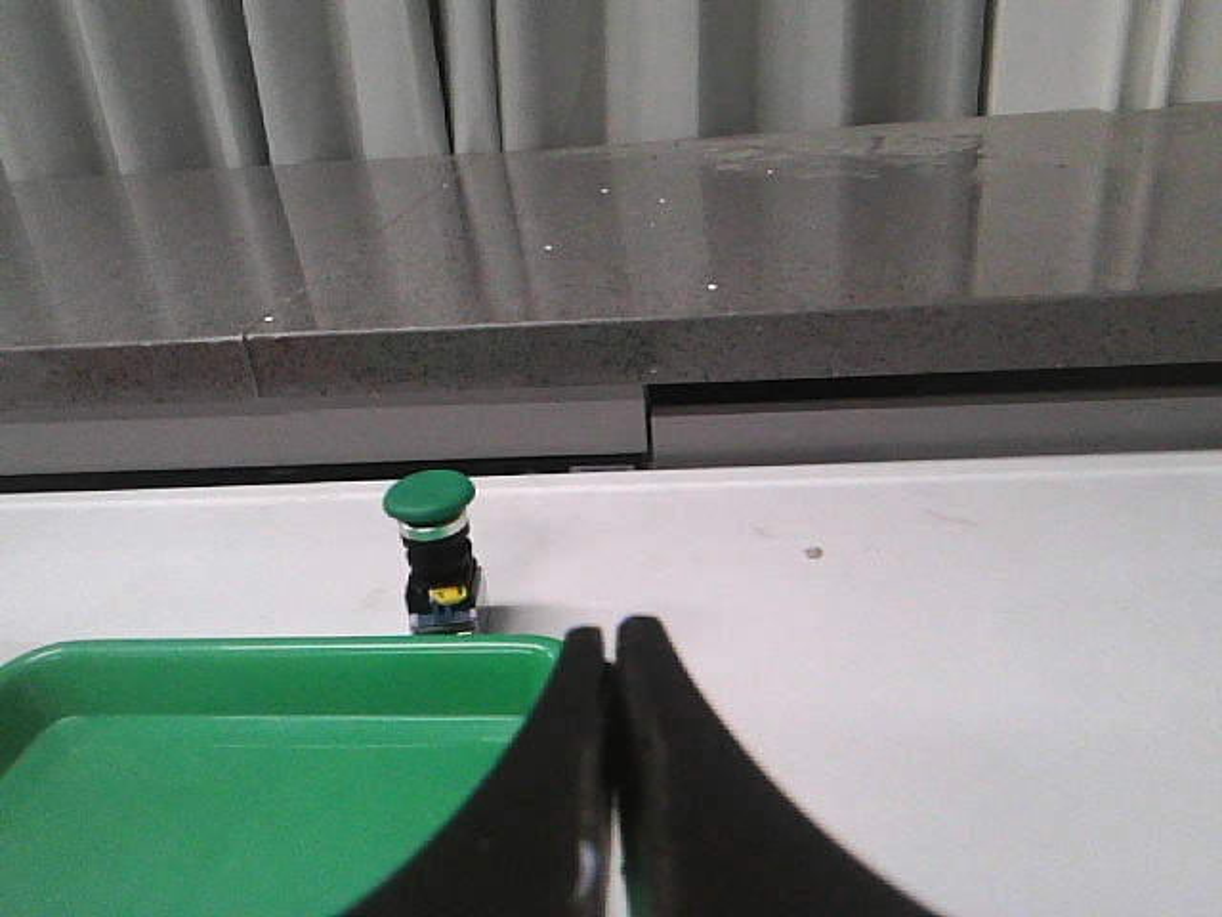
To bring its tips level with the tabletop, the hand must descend 185 millimeters.
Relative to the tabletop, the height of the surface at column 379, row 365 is 78 millimeters.
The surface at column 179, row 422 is 44 millimeters above the tabletop.
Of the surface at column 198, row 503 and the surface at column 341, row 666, the surface at column 198, row 503 is lower.
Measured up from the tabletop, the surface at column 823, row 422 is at 23 millimeters.
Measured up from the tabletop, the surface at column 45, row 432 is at 42 millimeters.
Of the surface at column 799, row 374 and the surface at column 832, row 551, the surface at column 832, row 551 is lower.
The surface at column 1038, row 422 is 19 millimeters above the tabletop.
